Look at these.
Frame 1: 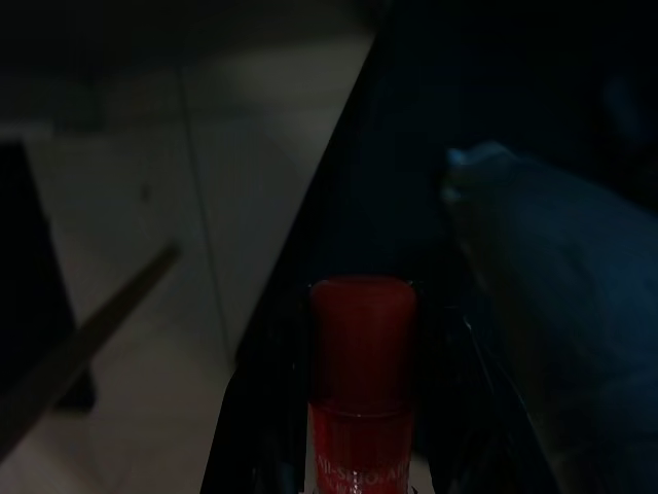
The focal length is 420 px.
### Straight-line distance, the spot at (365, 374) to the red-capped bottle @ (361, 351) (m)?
0.005 meters

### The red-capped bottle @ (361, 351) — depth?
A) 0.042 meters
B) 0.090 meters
B

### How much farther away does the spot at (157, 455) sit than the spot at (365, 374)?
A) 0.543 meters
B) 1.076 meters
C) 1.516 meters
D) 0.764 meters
D

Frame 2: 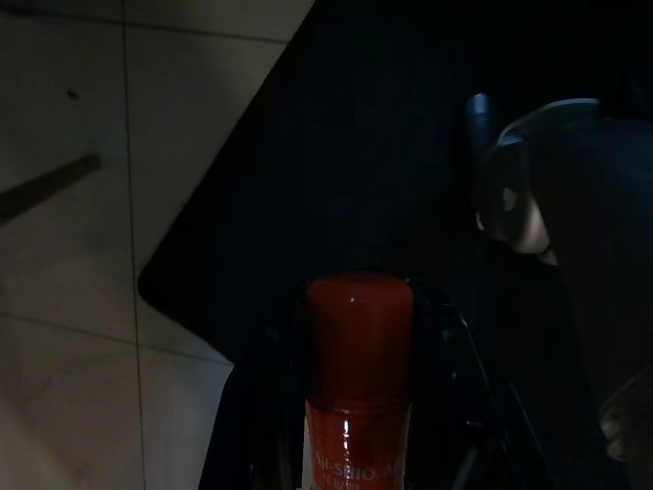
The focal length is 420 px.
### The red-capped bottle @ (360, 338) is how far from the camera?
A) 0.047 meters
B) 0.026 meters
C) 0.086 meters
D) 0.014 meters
C

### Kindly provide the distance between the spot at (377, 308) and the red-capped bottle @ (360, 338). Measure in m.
0.007 meters

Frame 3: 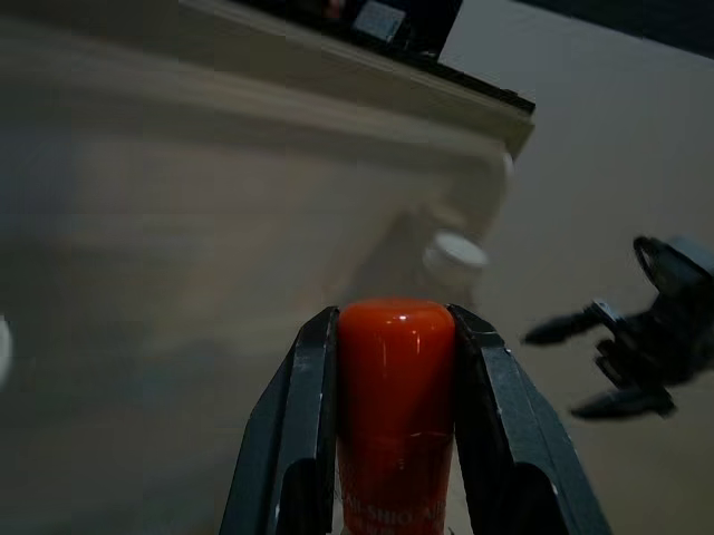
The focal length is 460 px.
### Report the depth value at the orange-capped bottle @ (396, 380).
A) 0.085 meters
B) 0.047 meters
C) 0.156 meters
A

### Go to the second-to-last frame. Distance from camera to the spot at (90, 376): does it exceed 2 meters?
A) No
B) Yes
A

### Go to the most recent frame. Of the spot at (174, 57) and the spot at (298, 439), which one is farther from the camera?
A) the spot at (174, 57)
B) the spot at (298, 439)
A

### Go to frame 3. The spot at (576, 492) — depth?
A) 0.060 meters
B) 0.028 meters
A

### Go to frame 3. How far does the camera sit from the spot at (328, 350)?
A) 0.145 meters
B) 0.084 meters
B

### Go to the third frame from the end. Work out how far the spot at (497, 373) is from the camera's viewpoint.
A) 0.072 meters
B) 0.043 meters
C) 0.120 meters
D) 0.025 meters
A

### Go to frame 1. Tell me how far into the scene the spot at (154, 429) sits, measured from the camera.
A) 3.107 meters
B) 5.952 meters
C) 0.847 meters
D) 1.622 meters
C

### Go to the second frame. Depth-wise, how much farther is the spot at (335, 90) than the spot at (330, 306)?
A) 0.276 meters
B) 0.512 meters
B

